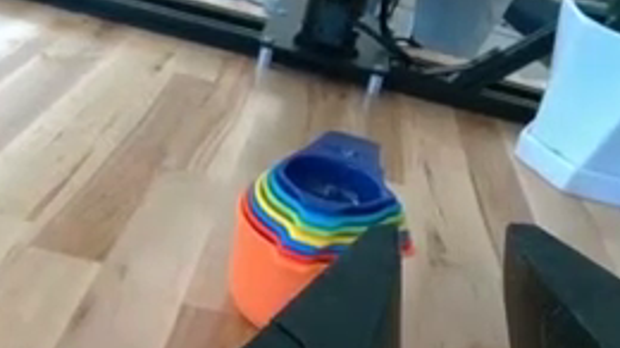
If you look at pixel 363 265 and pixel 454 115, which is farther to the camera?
pixel 454 115

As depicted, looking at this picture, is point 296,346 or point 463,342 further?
point 463,342

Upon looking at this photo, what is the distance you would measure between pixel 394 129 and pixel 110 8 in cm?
30.1

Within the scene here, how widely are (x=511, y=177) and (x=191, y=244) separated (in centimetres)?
30.1

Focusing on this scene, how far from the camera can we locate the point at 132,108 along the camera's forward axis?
1.920 feet

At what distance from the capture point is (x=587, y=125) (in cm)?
60.6

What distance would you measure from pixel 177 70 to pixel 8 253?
0.308 m

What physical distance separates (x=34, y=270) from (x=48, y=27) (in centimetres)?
36.0

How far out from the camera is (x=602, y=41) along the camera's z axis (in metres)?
0.580

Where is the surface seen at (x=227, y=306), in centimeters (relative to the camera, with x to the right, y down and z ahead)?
(-4.0, 6.6, 39.8)

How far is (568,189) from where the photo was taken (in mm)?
627

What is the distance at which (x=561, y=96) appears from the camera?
62.5cm

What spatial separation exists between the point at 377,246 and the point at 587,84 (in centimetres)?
55.1

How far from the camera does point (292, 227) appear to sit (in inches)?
13.90

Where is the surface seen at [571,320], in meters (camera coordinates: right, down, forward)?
(0.026, 0.015, 0.076)

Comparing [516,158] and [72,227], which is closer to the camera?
[72,227]

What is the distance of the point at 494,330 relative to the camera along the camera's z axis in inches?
16.92

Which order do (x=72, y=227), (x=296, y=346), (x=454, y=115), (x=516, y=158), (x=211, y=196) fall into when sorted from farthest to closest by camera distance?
(x=454, y=115) → (x=516, y=158) → (x=211, y=196) → (x=72, y=227) → (x=296, y=346)

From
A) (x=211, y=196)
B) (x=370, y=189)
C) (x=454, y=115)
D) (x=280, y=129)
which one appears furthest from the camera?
(x=454, y=115)

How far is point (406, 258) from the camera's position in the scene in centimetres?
47.7

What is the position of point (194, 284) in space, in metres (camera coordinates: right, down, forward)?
(-0.058, 0.056, 0.409)

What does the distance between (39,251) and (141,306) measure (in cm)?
6.4

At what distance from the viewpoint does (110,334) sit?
1.191ft
